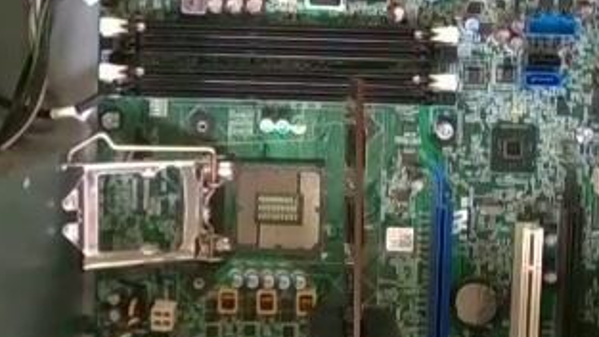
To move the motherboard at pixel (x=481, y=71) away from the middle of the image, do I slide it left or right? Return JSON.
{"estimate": "right"}
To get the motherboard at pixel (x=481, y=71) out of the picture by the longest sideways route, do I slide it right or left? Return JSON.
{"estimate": "left"}
